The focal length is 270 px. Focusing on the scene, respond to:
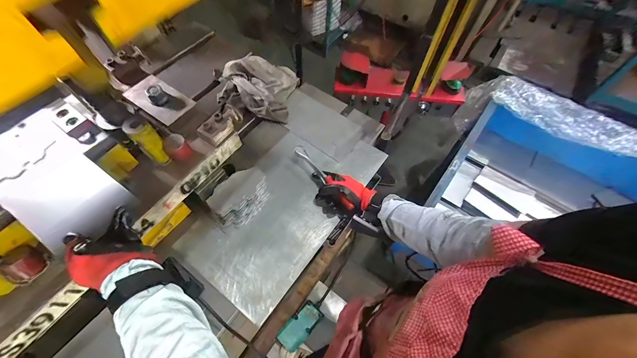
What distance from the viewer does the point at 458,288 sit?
0.25 metres

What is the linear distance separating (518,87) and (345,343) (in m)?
1.45

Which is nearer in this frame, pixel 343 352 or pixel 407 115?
pixel 343 352

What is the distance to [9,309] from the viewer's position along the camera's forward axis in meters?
0.42

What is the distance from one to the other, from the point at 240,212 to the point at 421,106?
1056 millimetres

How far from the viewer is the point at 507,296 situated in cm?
25.8

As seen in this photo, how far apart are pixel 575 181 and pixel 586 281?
1.67 meters

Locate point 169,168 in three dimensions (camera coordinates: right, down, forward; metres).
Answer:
(-0.296, -0.021, 0.536)

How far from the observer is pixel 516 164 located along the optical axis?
4.787 feet

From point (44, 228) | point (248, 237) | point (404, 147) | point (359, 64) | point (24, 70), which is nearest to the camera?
point (24, 70)

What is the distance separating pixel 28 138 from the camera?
457 millimetres

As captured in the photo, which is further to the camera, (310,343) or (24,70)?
(310,343)

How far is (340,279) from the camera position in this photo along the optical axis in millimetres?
1382

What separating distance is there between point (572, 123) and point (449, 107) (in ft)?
1.74

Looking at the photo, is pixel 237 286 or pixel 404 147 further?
pixel 404 147

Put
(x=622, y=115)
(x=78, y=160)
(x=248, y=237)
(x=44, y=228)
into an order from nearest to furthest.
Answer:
(x=44, y=228), (x=78, y=160), (x=248, y=237), (x=622, y=115)

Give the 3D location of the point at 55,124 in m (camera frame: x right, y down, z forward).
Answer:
(-0.451, -0.093, 0.463)

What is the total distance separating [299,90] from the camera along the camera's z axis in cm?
80.6

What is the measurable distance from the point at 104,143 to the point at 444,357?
57.1 cm

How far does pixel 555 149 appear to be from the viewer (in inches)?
52.91

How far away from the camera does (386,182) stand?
76.73 inches

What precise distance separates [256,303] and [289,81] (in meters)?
0.61

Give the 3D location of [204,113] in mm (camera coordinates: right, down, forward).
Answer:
(-364, -209, 865)
